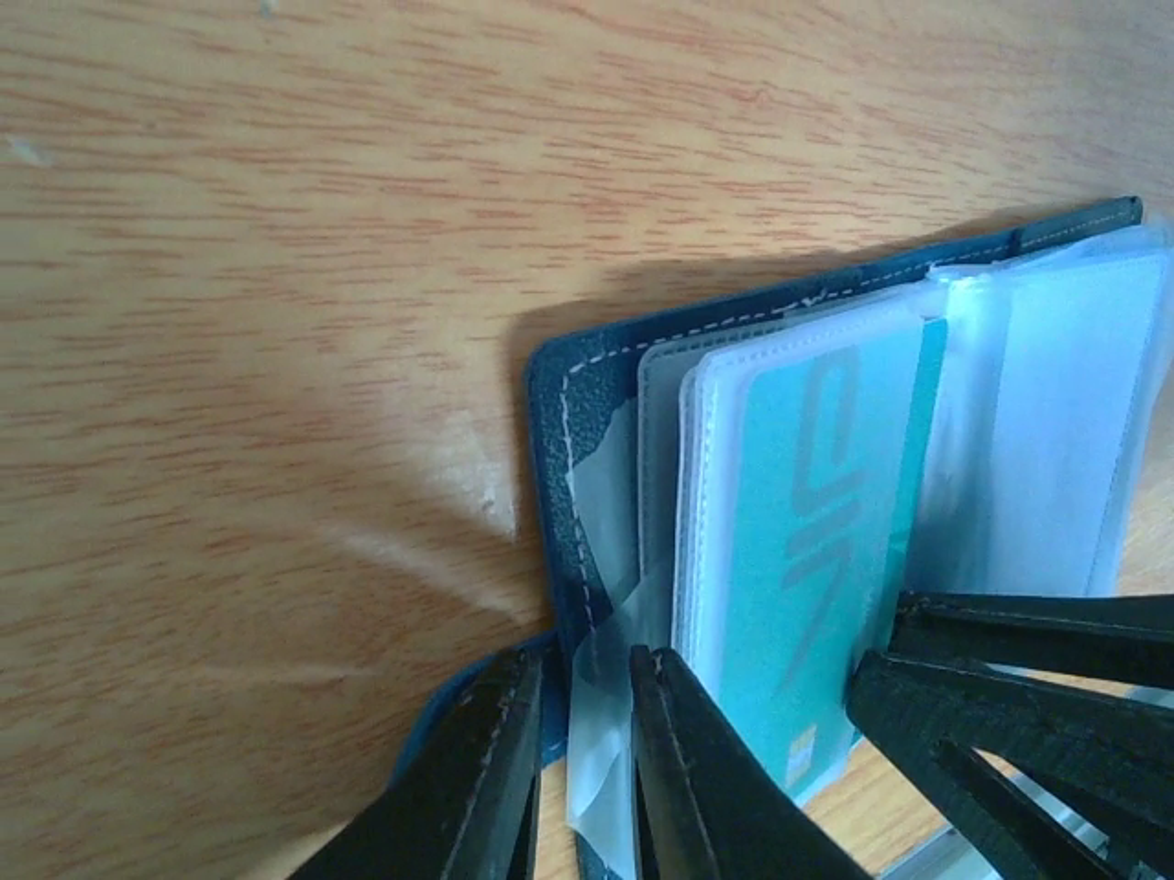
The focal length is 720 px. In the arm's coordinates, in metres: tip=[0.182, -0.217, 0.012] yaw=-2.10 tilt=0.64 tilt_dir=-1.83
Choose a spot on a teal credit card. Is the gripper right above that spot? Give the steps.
Teal credit card: pixel (833, 439)
Where the gripper would land: (574, 678)
Gap right in the image ≈ 0.039 m
Gap up in the image ≈ 0.030 m
Image right, in the arm's axes = (cos(yaw), sin(yaw)) = (cos(-2.10), sin(-2.10)) = (-0.505, -0.863)
Image up, in the arm's axes = (-sin(yaw), cos(yaw)) = (0.863, -0.505)
Move = gap right × image right + gap up × image up = 0.039 × (-0.505, -0.863) + 0.030 × (0.863, -0.505) = (0.006, -0.049) m
Goal = tip + move = (0.182, -0.217) + (0.006, -0.049) = (0.188, -0.266) m
Distance to move = √(0.006² + (-0.049)²) = 0.049 m
Lined up (within 0.02 m)? 0.049 ≥ 0.02, so no
